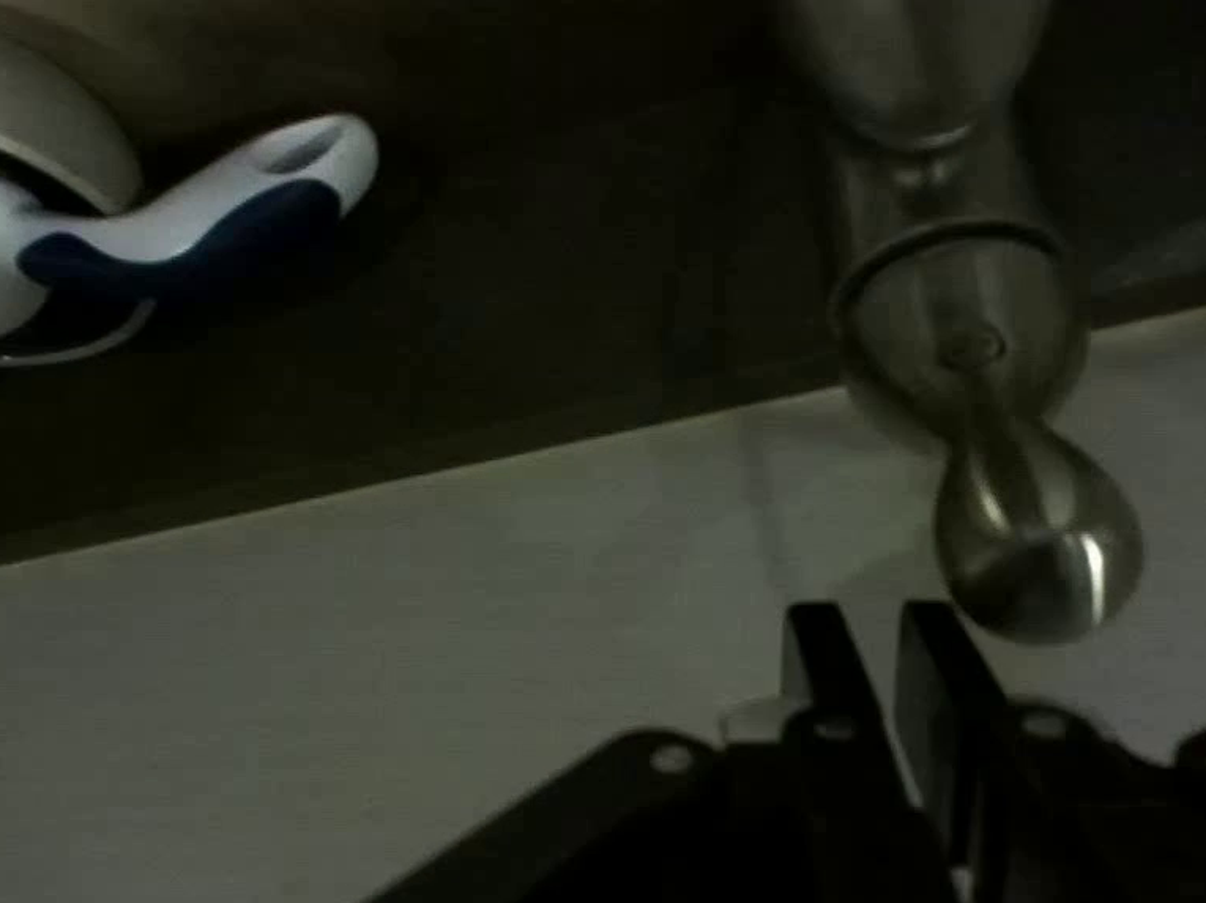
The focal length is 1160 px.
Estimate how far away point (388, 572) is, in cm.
38.3
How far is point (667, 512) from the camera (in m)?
0.363
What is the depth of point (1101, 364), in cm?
33.7
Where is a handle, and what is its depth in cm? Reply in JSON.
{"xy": [273, 194], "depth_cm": 33.3}
